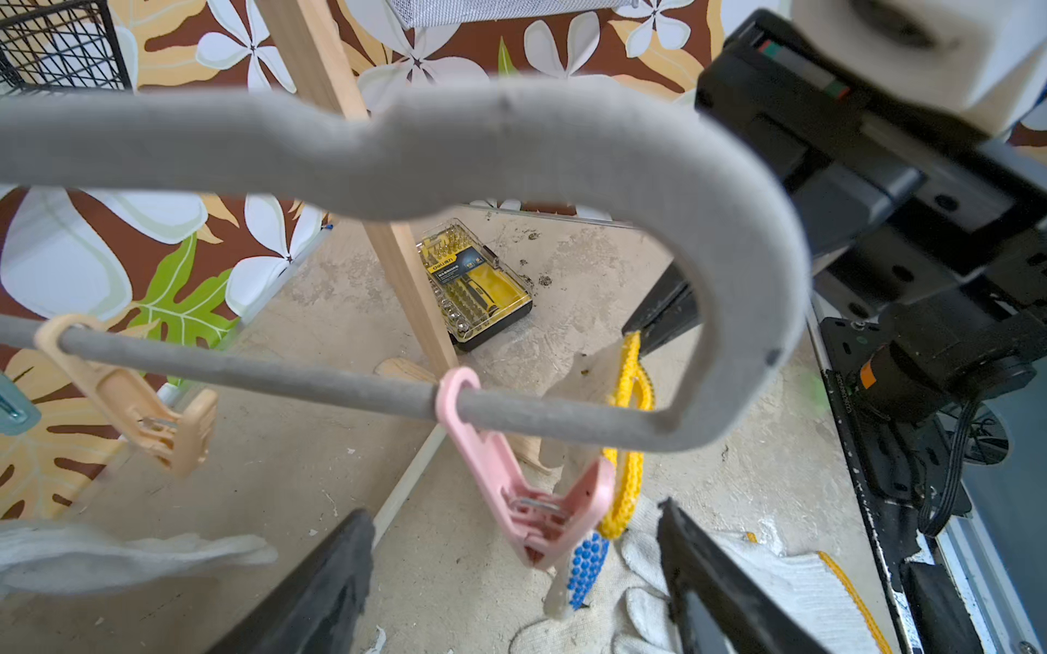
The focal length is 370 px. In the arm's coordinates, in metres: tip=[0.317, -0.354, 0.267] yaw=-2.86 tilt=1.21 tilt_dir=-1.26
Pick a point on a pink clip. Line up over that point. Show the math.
Pink clip: at (547, 523)
Going straight down, the gripper lands at: (523, 544)
Offset right in the image ~ 0.008 m
Offset up in the image ~ 0.005 m
Image right, in the arm's axes = (cos(yaw), sin(yaw)) = (cos(-2.86), sin(-2.86)) = (-0.961, -0.278)
Image up, in the arm's axes = (-sin(yaw), cos(yaw)) = (0.278, -0.961)
Move = offset right * image right + offset up * image up = 0.008 * (-0.961, -0.278) + 0.005 * (0.278, -0.961) = (-0.006, -0.007) m
Goal = tip + move = (0.317, -0.354) + (-0.006, -0.007) = (0.311, -0.361) m
Distance to move = sqrt((-0.006)**2 + (-0.007)**2) = 0.009 m
Lined up before moving (within 0.02 m)? 0.009 < 0.02, so yes
